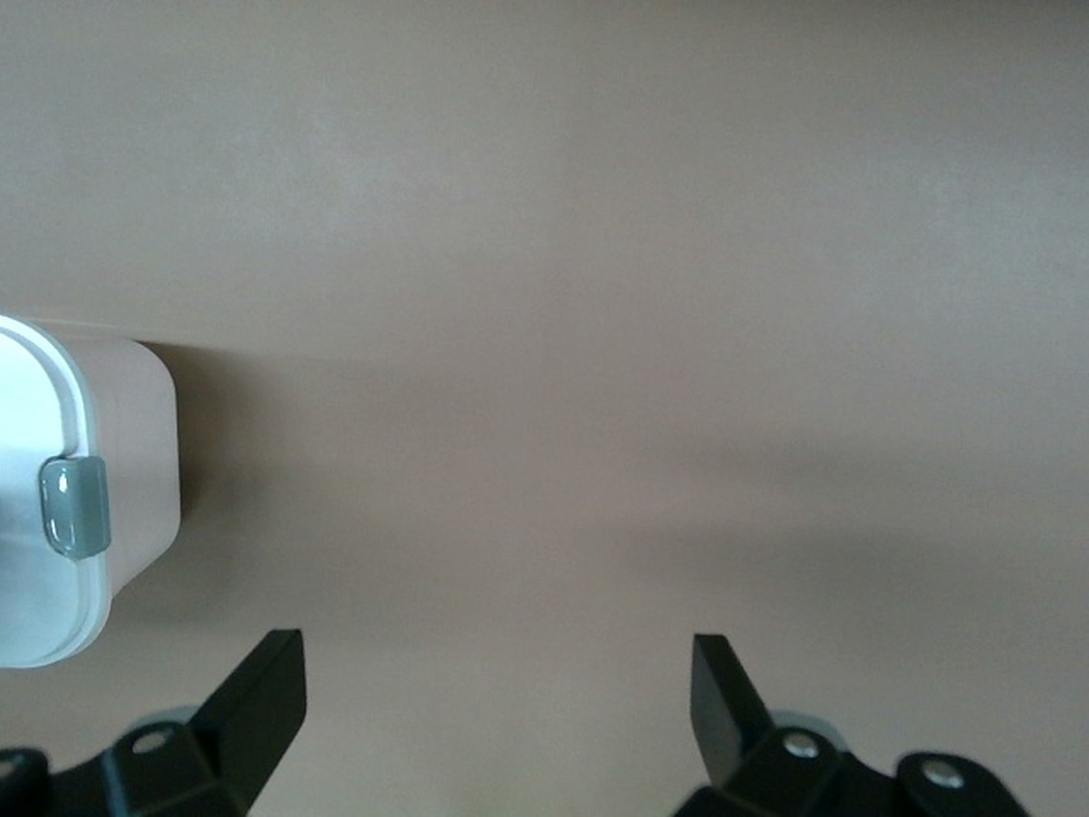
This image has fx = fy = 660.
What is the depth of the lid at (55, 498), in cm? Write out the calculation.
Real span ≈ 21.0 cm
Edges: (55, 339), (55, 659)
Span in the image = 659 - 339 = 320 px
Depth = focal length * real span / span in the image = 660 * 21.0 / 320 = 43.3 cm
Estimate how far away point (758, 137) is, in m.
0.504
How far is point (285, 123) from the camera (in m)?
0.517
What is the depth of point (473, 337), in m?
0.542
